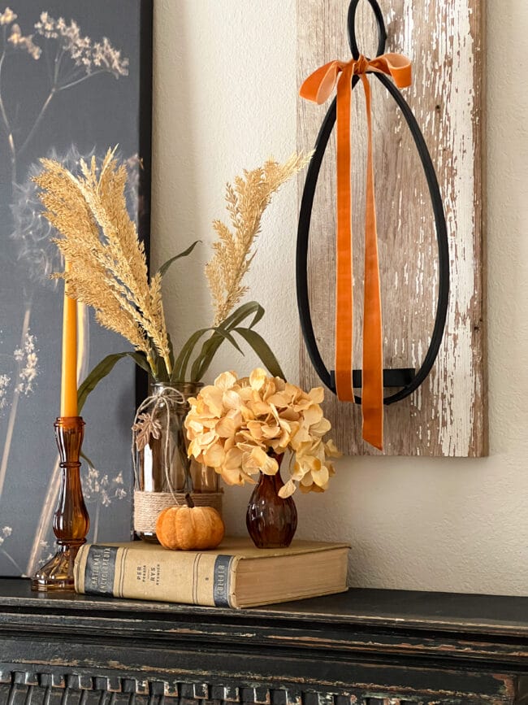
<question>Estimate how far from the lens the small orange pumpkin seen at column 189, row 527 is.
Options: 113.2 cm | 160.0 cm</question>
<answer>160.0 cm</answer>
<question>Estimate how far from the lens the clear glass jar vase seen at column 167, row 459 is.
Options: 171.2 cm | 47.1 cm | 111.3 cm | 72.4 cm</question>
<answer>171.2 cm</answer>
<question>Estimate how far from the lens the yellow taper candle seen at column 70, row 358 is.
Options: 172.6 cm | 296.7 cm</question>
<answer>172.6 cm</answer>
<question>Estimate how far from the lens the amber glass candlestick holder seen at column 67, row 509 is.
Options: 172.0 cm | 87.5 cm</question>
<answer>172.0 cm</answer>
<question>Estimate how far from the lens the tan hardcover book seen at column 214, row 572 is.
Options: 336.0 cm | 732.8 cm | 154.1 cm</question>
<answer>154.1 cm</answer>
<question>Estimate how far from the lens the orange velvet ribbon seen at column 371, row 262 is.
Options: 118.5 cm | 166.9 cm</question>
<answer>166.9 cm</answer>
